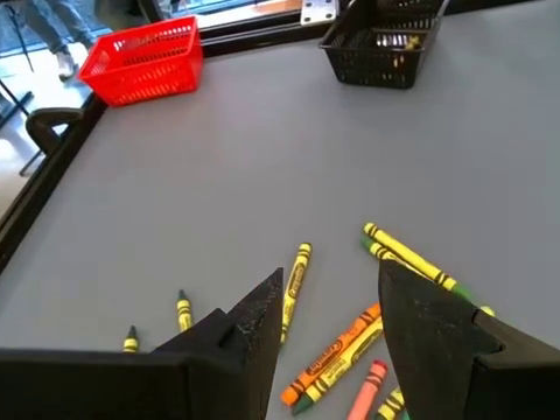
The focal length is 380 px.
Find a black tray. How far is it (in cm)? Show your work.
Position in the image: (384, 53)
Edges: (319, 44), (431, 44)
Apparent size = 431 - 319 = 112 px
Actual size ≈ 11.7 cm
Depth = focal length * actual size / apparent size = 380 * 11.7 / 112 = 39.7 cm
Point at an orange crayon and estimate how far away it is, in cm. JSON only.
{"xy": [334, 351], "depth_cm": 23.2}
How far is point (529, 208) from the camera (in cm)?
28.2
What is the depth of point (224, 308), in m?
0.275
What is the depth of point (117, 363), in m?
0.035
